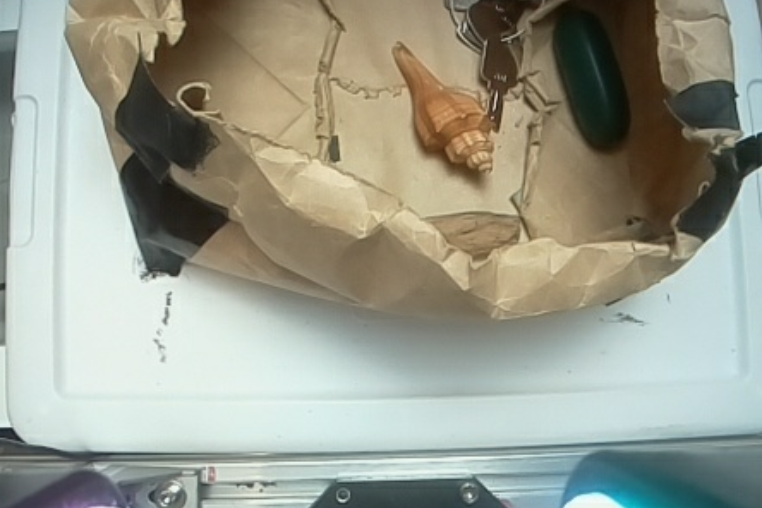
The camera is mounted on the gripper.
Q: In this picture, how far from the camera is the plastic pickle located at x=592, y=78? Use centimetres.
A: 27.7 centimetres
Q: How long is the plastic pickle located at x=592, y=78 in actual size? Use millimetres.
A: 79 millimetres
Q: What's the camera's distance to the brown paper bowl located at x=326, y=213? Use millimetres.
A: 175 millimetres
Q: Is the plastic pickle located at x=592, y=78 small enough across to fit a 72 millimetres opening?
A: yes
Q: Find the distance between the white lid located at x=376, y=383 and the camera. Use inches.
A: 11.3 inches
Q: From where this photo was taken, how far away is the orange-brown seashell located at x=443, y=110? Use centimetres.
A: 27.3 centimetres
